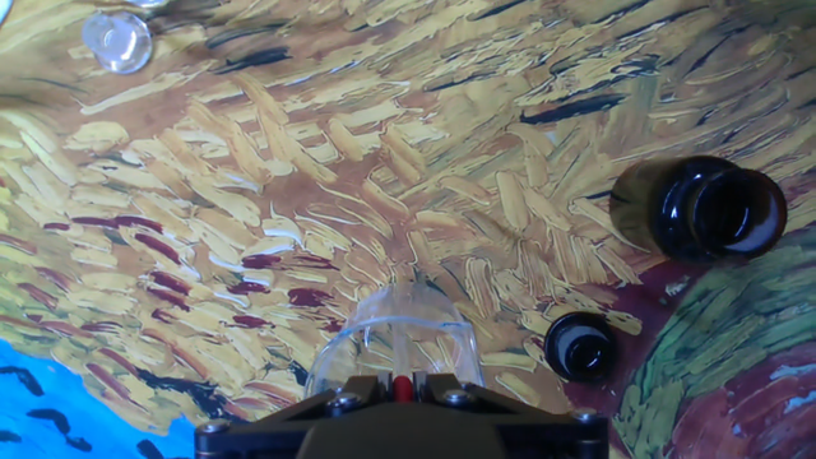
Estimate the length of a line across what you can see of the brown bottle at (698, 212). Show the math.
Real size ≈ 5.2 cm
Edge pixels: (698, 156), (698, 262)
Size in the image = 262 - 156 = 106 px
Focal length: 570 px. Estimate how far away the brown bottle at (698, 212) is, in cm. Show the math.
Depth = focal length * real size / size in the image = 570 * 5.2 / 106 = 28.0 cm
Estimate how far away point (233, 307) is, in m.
0.377
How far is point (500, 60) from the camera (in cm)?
35.6
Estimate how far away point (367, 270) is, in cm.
37.1
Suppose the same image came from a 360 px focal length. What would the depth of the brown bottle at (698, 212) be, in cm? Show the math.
Depth = focal length * real size / size in the image = 360 * 5.2 / 106 = 17.7 cm
